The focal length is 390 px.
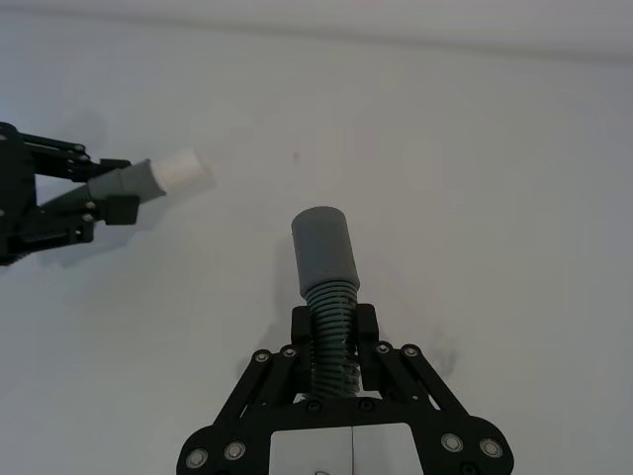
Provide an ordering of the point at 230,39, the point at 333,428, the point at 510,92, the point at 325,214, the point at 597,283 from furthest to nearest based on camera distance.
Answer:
the point at 230,39 → the point at 510,92 → the point at 597,283 → the point at 325,214 → the point at 333,428

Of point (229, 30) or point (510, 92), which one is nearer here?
point (510, 92)

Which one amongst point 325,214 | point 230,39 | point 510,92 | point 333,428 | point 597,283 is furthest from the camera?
point 230,39

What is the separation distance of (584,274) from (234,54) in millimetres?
315

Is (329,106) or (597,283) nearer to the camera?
(597,283)

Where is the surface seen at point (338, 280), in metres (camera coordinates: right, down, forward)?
(0.009, 0.019, 0.175)

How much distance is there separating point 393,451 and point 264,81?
29.4 cm

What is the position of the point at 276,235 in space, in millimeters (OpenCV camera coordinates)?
(-28, -2, 262)

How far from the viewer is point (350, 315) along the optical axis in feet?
0.553

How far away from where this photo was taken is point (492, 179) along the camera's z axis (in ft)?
0.865

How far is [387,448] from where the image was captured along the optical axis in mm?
105

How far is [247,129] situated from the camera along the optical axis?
30.2cm

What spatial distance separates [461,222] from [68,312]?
0.264m

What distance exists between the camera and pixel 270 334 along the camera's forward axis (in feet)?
0.771

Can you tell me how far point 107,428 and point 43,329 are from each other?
8.3 centimetres

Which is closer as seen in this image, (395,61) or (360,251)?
(360,251)

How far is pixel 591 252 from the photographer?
0.777ft

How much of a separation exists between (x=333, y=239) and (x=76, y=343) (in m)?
0.184

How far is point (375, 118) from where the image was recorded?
0.295 metres

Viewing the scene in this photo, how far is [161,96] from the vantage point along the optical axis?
0.327 meters

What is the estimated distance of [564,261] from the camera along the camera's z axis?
236 millimetres

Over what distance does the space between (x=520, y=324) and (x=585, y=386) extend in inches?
1.68

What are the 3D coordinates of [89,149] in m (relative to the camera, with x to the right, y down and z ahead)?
(-0.184, -0.071, 0.311)
